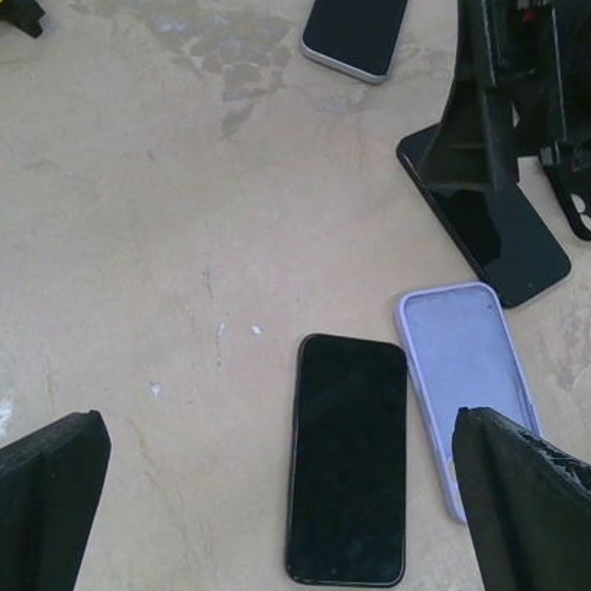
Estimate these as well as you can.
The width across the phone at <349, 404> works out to 7 cm.
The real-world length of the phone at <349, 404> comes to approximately 14 cm.
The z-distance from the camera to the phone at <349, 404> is 38 cm.
